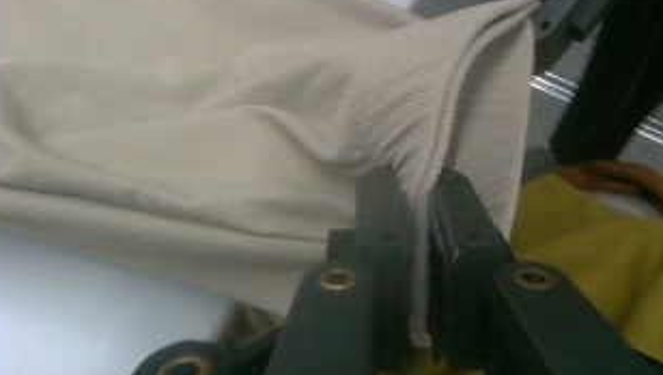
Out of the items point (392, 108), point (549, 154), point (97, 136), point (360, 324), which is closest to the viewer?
point (360, 324)

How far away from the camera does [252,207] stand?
12.9 cm

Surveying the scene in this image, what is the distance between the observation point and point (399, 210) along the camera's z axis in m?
0.091

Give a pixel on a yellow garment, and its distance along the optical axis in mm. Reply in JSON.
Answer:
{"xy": [661, 274], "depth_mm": 234}

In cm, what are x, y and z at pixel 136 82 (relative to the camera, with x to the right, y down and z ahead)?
(-7.5, -4.1, 18.6)

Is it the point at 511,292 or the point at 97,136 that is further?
the point at 97,136

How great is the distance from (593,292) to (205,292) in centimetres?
20.1

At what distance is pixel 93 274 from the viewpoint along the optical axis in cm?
15.2

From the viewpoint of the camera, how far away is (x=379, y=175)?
110 mm

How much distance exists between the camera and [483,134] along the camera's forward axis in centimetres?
12.1

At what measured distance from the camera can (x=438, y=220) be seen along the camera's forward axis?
0.087m

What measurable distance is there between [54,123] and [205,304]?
83 mm

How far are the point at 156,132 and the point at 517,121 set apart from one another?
114 mm

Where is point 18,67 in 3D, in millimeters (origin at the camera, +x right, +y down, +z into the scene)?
(-113, -44, 176)

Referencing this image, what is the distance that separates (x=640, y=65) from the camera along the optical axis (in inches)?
14.65

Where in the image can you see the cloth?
(175, 113)

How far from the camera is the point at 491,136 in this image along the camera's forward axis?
12.0 cm

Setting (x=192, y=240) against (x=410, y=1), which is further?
(x=410, y=1)

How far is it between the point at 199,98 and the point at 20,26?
0.267 ft
